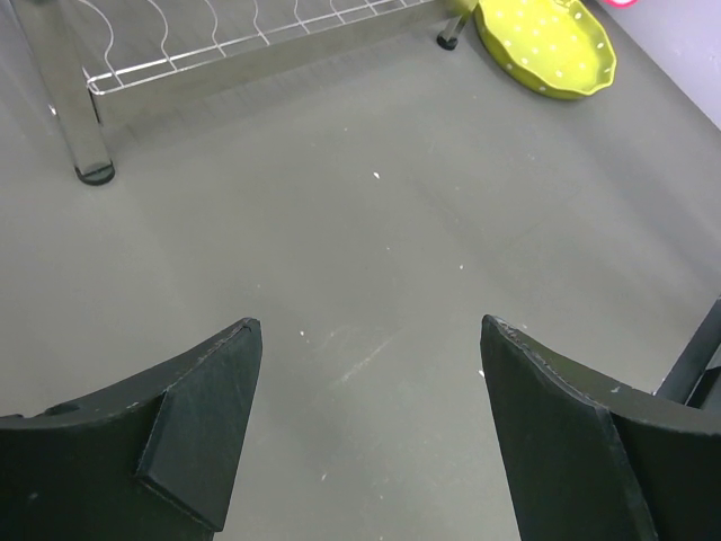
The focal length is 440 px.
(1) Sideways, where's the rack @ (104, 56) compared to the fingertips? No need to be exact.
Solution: Probably 21 cm to the left.
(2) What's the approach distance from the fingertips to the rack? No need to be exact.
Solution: 26 cm or so.
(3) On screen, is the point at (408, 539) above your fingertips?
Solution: No.
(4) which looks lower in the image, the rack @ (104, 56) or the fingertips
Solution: The fingertips are lower in the image.
